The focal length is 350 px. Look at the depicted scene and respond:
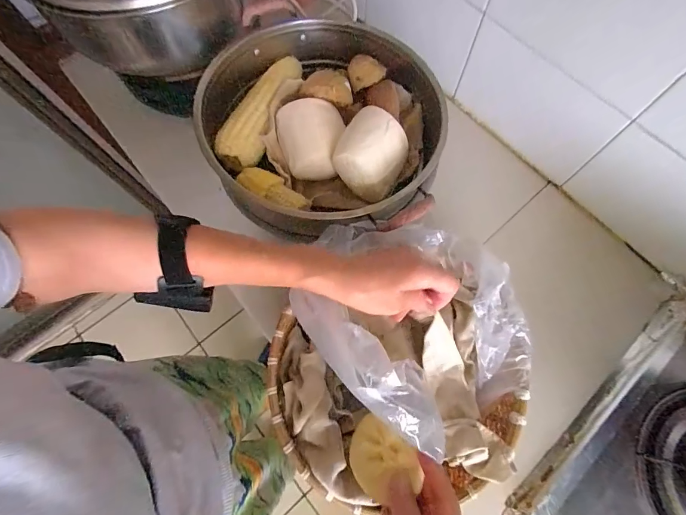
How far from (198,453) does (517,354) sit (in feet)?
1.178

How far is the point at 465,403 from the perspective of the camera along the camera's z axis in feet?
1.300

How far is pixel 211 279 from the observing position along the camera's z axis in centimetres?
32.4

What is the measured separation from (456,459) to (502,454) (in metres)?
0.052

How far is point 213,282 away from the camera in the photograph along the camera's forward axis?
327 millimetres

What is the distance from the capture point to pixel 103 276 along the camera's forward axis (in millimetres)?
295

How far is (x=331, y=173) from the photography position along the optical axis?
0.473 metres

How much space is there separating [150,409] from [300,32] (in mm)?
523

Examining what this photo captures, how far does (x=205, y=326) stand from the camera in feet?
4.423

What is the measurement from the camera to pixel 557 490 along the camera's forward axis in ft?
1.419

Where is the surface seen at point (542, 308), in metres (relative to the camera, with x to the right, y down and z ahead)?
(0.345, 0.088, 0.584)

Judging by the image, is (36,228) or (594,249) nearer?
(36,228)

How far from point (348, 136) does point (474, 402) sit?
1.143ft

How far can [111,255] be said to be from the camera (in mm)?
284

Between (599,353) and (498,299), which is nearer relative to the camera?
(498,299)

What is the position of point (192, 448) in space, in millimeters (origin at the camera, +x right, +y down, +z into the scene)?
(-149, 191, 367)

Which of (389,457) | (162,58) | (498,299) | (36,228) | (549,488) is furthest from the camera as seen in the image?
(162,58)

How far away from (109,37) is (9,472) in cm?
48.5

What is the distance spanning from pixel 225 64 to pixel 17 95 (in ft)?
1.813

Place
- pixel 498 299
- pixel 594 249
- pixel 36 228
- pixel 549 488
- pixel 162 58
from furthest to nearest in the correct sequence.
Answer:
pixel 594 249 → pixel 162 58 → pixel 549 488 → pixel 498 299 → pixel 36 228

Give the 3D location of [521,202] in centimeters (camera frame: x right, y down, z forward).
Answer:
(31.0, -9.6, 58.0)

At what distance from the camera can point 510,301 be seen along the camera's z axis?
40.3 centimetres

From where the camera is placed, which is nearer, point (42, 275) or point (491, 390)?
point (42, 275)
